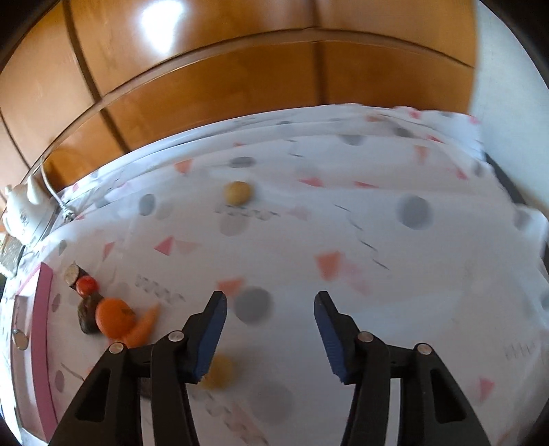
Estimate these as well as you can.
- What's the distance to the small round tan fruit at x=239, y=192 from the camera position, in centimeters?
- 20.9 centimeters
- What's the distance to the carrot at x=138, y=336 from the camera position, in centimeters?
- 13.5 centimeters
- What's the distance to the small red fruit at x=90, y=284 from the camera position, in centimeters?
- 17.1 centimeters
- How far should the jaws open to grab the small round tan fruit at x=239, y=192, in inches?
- 1.2 inches
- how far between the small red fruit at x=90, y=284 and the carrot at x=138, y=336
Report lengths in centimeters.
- 10.6 centimeters
